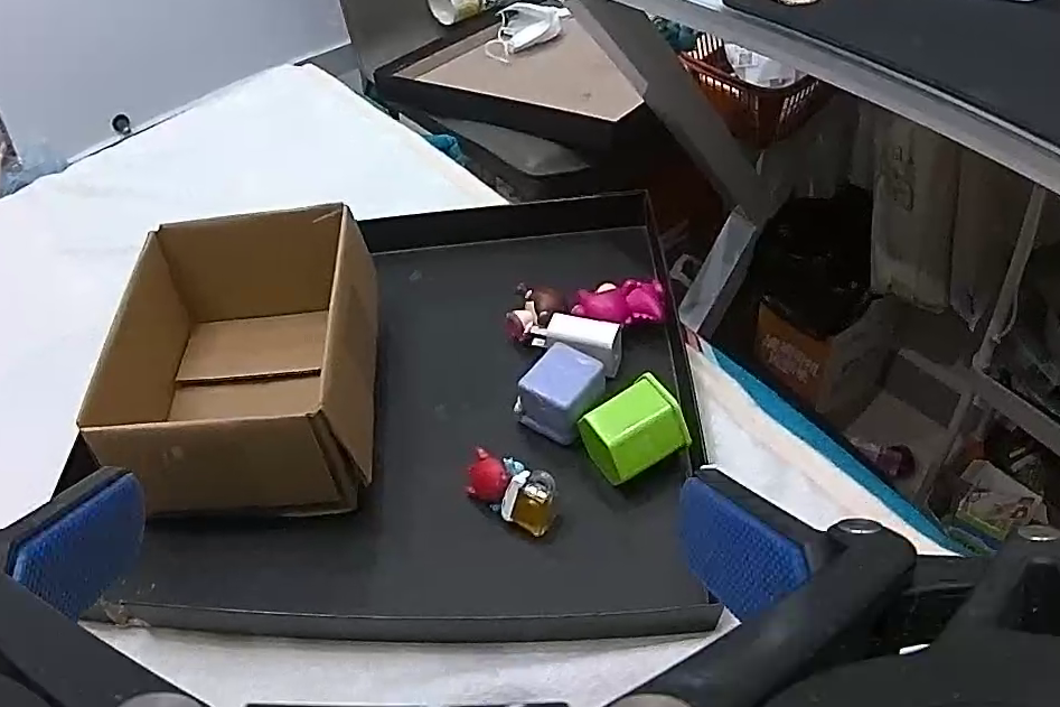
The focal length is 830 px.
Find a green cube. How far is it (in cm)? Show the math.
Location: (634, 428)
Endpoints: (586, 453), (679, 405)
Apparent size = sqrt((679 - 586)**2 + (453 - 405)**2) = 105 px
Physical size ~ 6.2 cm
Depth = focal length * physical size / apparent size = 830 * 6.2 / 105 = 49.0 cm
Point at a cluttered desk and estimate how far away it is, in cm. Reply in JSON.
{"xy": [1001, 39], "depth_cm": 39.0}
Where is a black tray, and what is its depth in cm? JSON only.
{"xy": [452, 599], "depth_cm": 45.4}
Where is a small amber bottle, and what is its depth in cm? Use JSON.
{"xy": [534, 508], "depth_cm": 46.6}
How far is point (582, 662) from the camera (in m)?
0.41
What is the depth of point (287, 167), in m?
0.86
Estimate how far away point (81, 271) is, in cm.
78.3
